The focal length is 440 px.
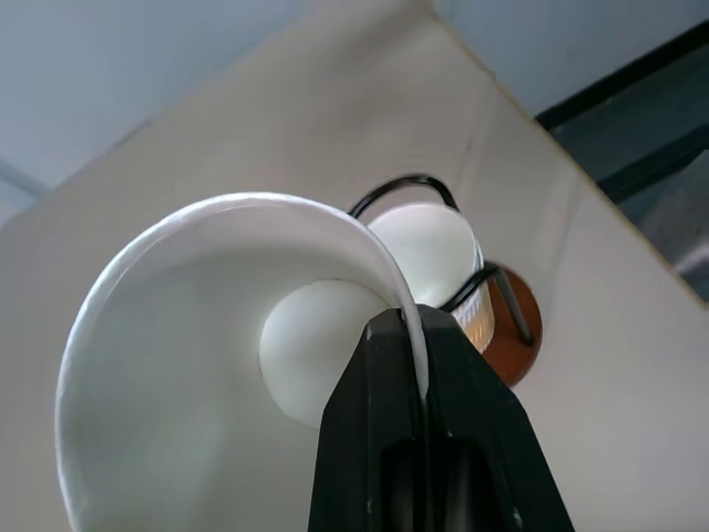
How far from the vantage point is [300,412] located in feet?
0.455

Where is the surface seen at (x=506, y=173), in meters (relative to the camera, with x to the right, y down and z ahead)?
(0.121, -0.076, 0.349)

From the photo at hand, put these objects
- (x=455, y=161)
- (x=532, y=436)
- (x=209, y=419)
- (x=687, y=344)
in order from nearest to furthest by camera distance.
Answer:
1. (x=532, y=436)
2. (x=209, y=419)
3. (x=687, y=344)
4. (x=455, y=161)

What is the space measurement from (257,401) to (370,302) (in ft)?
0.162

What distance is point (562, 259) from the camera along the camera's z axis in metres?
0.301

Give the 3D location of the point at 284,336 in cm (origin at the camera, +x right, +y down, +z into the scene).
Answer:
(-2.3, 2.2, 14.1)

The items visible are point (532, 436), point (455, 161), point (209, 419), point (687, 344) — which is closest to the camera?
point (532, 436)

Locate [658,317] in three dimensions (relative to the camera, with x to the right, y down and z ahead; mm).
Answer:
(185, 30, 263)

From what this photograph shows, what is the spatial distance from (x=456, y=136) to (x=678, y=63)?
34.60 inches

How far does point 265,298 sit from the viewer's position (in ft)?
0.452

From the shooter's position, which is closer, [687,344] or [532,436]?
[532,436]

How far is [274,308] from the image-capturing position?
0.142m

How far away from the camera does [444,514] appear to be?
6.3cm

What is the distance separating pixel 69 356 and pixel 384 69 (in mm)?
459

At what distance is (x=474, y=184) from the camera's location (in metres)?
0.358

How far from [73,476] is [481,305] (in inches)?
8.73

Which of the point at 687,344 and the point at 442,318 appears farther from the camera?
the point at 687,344

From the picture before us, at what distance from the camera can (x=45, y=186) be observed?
0.769m

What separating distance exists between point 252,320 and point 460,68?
1.234 feet

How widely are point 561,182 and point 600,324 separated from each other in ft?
0.368

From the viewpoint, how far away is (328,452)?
0.060 metres

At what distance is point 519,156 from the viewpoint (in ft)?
1.151

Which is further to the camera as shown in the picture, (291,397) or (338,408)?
(291,397)
